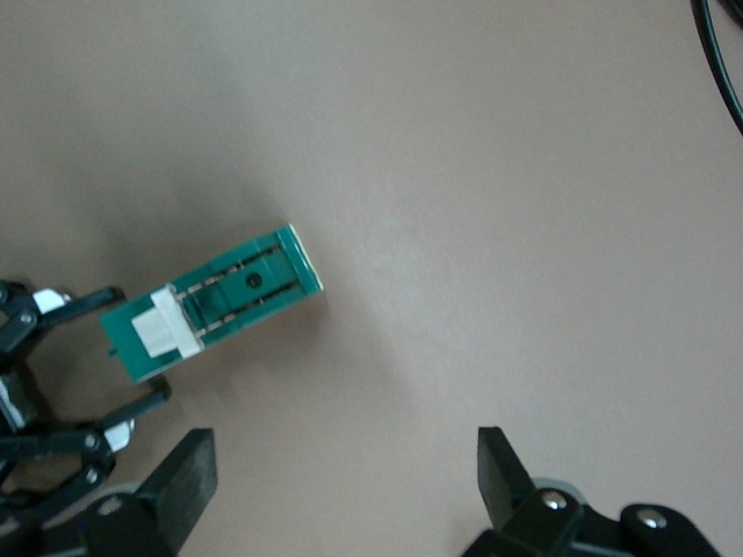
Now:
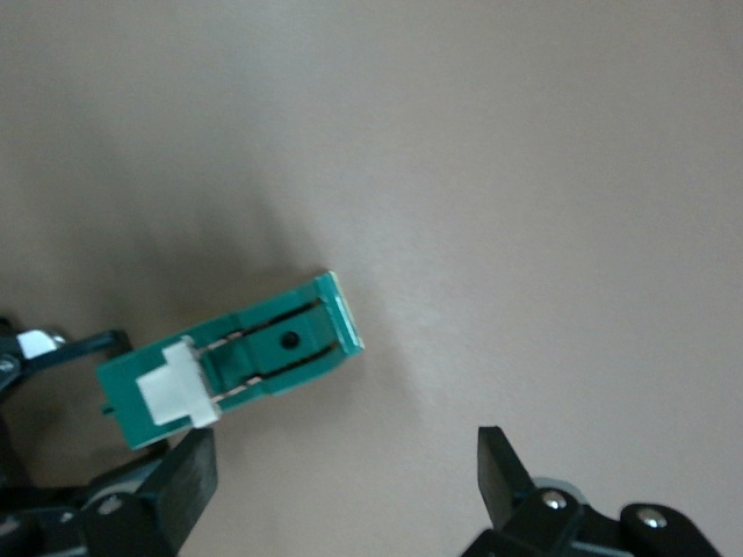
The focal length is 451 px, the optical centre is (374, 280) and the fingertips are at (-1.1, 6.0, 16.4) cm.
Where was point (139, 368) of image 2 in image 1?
[134, 314]
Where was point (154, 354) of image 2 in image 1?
[145, 301]
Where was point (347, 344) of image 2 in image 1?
[307, 283]
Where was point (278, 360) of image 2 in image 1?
[246, 298]
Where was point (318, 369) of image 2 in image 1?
[280, 303]
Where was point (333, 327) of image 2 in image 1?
[293, 269]
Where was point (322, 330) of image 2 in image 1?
[281, 270]
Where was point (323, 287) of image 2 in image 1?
[282, 236]
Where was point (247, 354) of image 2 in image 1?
[222, 296]
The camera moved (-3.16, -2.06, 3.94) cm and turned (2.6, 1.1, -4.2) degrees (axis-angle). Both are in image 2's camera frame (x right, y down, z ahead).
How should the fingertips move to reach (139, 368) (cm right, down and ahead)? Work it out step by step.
Same point in image 1: (134, 314)
Lens distortion: small
Without the rotation = (134, 314) rotated by (-2.6, -1.1, 4.2) degrees = (119, 317)
Parallax in y = 317 - 368 = -51 px
Pixels from centre = 317 - 280 = 37 px
Depth = (focal length · move down - pixels from centre · move ahead) / parallax = (451 · (-2.06) - 37 · 3.94) / (-51) = (-929.06 - 145.78) / (-51) = -1074.84 / (-51) = 21.1 cm
Right of the camera = (x - centre x) · depth / focal length = (139 - 374) · 21.1 / 451 = -11.0 cm
Down from the camera = (y - centre y) · depth / focal length = (368 - 280) · 21.1 / 451 = 4.1 cm
Offset = (right, down, depth) - fingertips = (-11.0, 4.1, 21.1) - (-1.1, 6.0, 16.4) = (-9.9, -1.9, 4.7) cm
Between the fingers? no
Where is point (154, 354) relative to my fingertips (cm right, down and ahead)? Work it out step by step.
Same point in image 1: (145, 301)
Lens distortion: small
Without the rotation = (145, 301) rotated by (-2.6, -1.1, 4.2) degrees = (132, 304)
Parallax in y = 304 - 354 = -50 px
Pixels from centre = 304 - 280 = 24 px
Depth = (focal length · move down - pixels from centre · move ahead) / parallax = (451 · (-2.06) - 24 · 3.94) / (-50) = (-929.06 - 94.56) / (-50) = -1023.62 / (-50) = 20.5 cm
Right of the camera = (x - centre x) · depth / focal length = (154 - 374) · 20.5 / 451 = -10.0 cm
Down from the camera = (y - centre y) · depth / focal length = (354 - 280) · 20.5 / 451 = 3.4 cm
Offset = (right, down, depth) - fingertips = (-10.0, 3.4, 20.5) - (-1.1, 6.0, 16.4) = (-8.9, -2.6, 4.1) cm
Between the fingers? no
